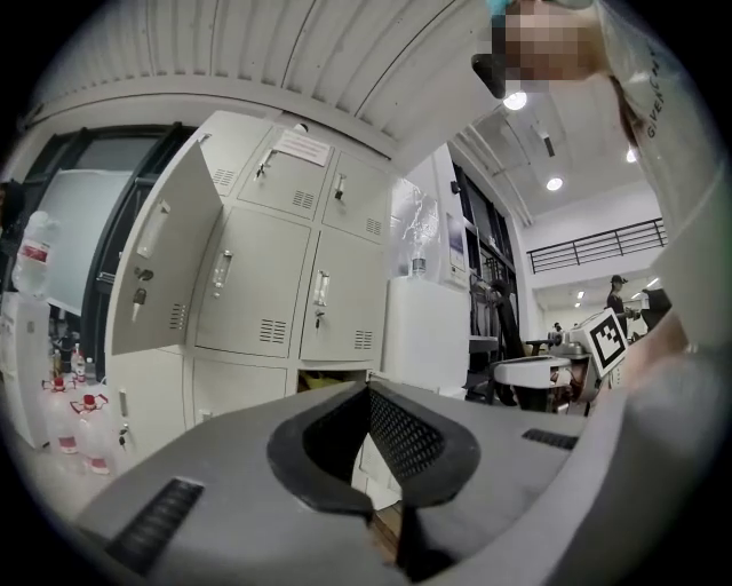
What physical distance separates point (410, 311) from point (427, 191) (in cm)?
172.0

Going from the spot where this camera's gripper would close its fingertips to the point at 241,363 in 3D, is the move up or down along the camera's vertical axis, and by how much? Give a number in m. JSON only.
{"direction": "down", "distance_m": 0.137}

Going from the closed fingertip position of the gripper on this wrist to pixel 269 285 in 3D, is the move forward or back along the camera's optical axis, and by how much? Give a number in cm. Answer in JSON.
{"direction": "forward", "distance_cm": 35.4}

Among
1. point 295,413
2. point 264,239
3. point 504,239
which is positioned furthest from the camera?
point 504,239

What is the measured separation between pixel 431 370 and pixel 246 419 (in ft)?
2.45

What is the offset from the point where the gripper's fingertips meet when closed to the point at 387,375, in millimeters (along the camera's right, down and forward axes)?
(57, 220, 430)

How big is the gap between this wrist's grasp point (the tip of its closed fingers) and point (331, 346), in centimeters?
44.7

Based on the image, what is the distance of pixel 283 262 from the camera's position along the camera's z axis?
19.37 inches

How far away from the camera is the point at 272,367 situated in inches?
17.16

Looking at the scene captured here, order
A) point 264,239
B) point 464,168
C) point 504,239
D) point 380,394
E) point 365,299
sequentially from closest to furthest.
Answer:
point 380,394
point 264,239
point 365,299
point 464,168
point 504,239

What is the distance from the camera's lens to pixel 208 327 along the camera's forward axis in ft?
1.19

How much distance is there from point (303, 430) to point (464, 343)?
3.193 feet

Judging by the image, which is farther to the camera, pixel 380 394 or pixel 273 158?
pixel 273 158

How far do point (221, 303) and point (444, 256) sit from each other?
1.79 metres

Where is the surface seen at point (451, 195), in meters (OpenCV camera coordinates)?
(1.136, -1.344, 2.031)

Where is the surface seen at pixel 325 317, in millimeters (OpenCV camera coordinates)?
(-132, 75, 529)

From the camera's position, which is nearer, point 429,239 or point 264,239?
point 264,239

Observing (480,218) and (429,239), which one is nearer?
(429,239)

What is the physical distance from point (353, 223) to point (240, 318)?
50.6cm

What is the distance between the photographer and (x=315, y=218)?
0.56m

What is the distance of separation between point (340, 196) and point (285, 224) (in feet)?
0.80

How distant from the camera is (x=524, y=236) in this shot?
14.784ft

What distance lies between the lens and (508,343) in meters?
0.92

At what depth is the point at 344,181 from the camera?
648 mm

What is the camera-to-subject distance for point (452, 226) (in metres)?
1.87

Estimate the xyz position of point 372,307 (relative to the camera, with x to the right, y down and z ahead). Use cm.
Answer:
(1.7, 4.9, 62.6)

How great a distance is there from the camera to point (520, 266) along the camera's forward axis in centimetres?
387.3
